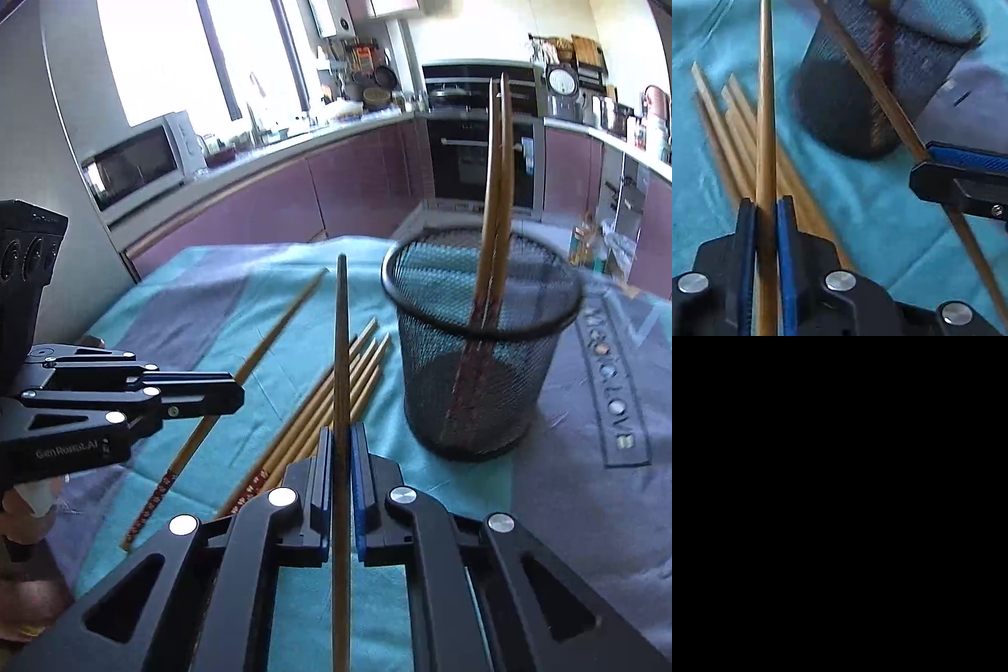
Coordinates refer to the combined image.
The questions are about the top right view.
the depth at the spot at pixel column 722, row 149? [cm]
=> That's 19.3 cm.
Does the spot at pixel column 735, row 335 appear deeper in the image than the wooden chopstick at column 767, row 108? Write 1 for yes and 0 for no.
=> 0
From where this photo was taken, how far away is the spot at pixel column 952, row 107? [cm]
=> Estimated at 29.5 cm.
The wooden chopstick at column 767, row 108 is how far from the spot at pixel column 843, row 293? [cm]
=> It's about 9.5 cm.
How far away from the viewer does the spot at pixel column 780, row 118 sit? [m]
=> Maybe 0.219 m.
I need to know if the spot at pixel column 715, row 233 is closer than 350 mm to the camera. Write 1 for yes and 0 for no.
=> 1
